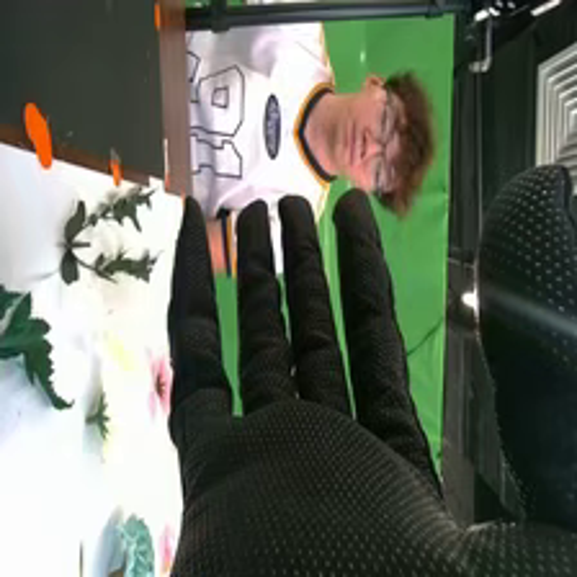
Question: Tell me how far it is between the surface at [150, 50] and the pink flower at pixel [160, 382].
Options: 14 centimeters | 8 centimeters | 23 centimeters
Answer: 23 centimeters

Question: Tell me how far it is between the surface at [57, 243] and the surface at [106, 212].
Options: 3 centimeters | 2 centimeters | 6 centimeters | 1 centimeter
Answer: 6 centimeters

Question: Tell me how far it is between the surface at [65, 449] and the surface at [96, 171].
Options: 7 centimeters | 12 centimeters
Answer: 12 centimeters

